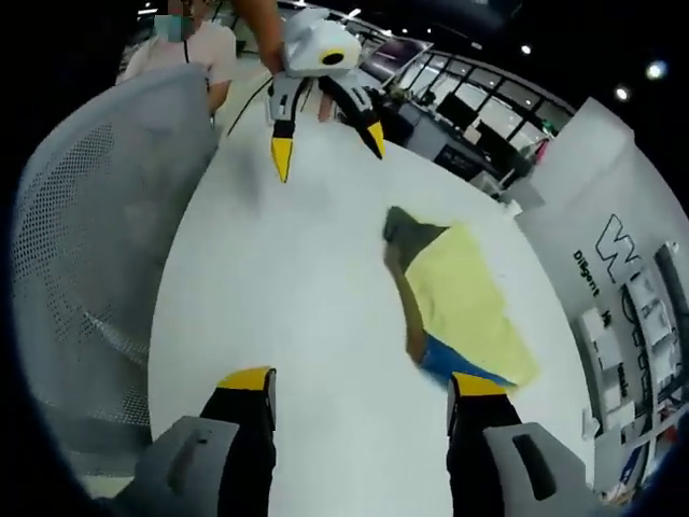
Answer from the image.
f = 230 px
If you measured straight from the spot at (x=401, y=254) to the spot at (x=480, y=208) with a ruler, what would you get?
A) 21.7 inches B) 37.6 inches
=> A)
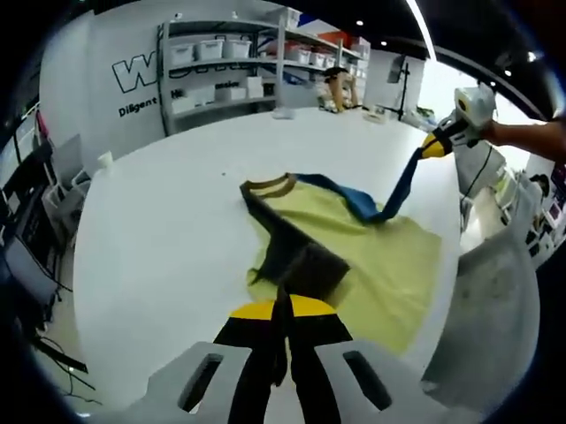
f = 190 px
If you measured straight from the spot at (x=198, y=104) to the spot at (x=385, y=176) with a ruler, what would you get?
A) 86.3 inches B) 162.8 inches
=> A)
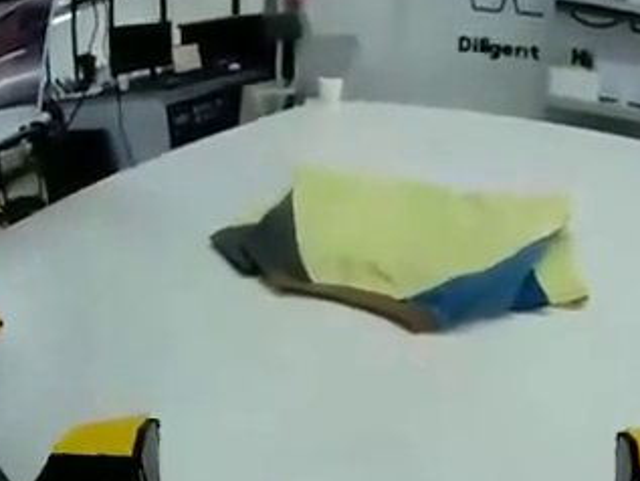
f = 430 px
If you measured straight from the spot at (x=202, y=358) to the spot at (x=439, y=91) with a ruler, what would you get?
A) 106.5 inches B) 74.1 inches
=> A)
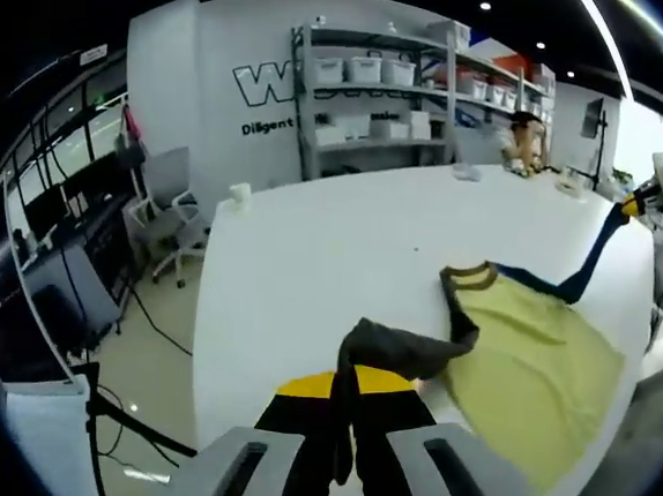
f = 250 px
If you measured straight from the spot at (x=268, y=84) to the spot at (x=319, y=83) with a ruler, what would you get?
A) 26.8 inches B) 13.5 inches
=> A)
